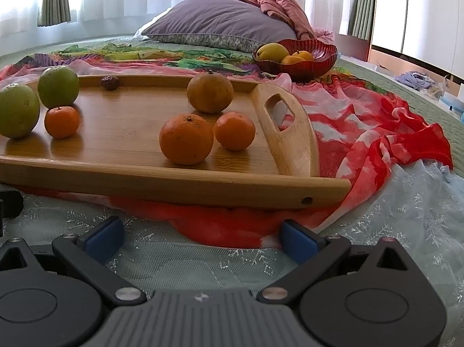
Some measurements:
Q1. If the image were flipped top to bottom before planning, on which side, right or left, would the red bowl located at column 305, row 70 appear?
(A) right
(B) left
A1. A

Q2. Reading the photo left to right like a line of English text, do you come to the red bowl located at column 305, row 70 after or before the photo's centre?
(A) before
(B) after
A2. B

